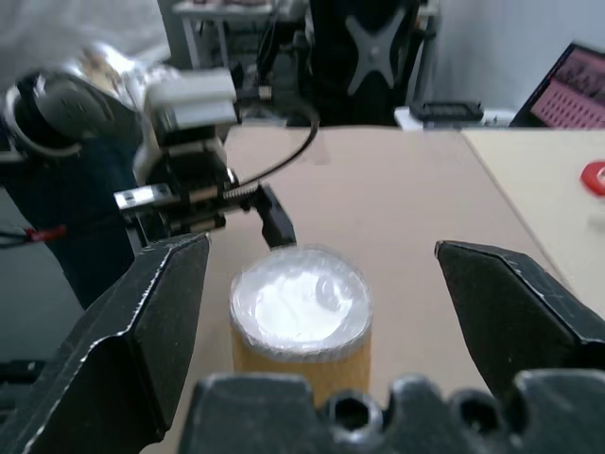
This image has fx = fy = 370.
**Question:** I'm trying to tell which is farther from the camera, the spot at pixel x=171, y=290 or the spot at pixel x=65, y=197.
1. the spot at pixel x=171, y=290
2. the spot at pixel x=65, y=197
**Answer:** 2

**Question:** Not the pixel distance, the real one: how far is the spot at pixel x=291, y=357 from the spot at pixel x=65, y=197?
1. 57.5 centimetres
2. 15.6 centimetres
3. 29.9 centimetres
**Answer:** 1

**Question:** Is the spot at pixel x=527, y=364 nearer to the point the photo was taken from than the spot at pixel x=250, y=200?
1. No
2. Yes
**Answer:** 2

